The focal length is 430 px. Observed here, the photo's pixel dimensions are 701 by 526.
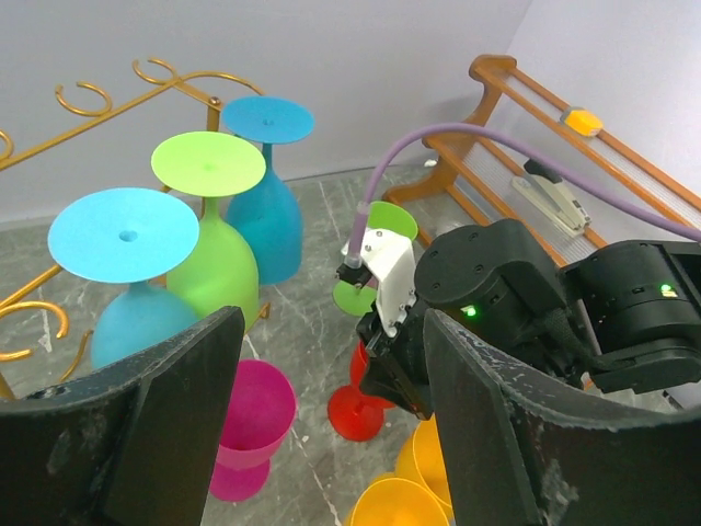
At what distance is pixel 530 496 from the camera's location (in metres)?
0.068

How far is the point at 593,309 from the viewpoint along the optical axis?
266 mm

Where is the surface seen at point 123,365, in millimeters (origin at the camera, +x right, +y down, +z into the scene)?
(-49, 22, 93)

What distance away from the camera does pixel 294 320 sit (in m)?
0.631

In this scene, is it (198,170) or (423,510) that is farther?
(423,510)

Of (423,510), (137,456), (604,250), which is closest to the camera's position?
(137,456)

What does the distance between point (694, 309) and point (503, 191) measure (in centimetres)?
58.5

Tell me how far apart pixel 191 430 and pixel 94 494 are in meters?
0.037

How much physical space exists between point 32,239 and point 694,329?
2.443 ft

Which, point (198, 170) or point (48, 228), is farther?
point (48, 228)

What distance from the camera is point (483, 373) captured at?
0.295ft

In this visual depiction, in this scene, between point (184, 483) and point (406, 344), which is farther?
point (406, 344)

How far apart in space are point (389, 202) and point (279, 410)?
21.08 inches

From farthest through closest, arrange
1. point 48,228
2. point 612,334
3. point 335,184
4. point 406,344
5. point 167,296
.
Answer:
point 335,184
point 48,228
point 406,344
point 167,296
point 612,334

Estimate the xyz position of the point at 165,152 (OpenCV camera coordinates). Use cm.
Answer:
(-12.4, -7.6, 28.8)

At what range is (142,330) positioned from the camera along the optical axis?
0.273 metres

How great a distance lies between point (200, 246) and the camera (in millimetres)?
329

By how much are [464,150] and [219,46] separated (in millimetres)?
487

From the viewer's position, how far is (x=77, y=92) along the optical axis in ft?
1.809

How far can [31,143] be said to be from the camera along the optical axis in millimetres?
569

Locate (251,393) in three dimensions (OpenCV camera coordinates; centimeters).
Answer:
(-9.6, 12.5, 41.8)

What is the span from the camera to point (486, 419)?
0.086 meters

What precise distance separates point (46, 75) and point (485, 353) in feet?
2.077
